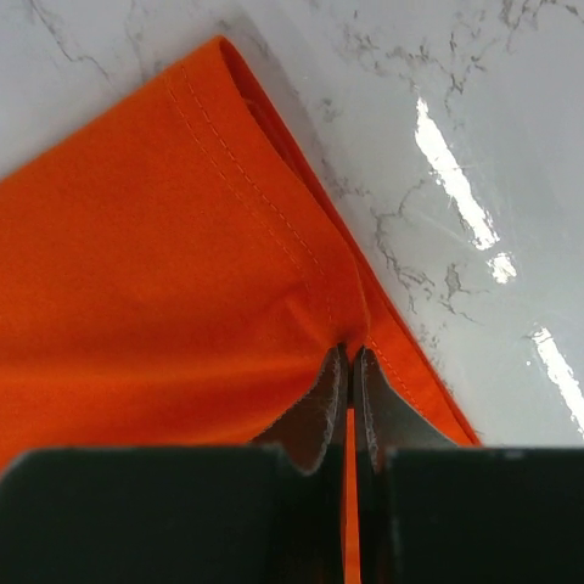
the orange fabric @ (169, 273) horizontal side vs hand - Left
forward gap from the gripper tips along the tool axis to the orange fabric - 2.5 centimeters
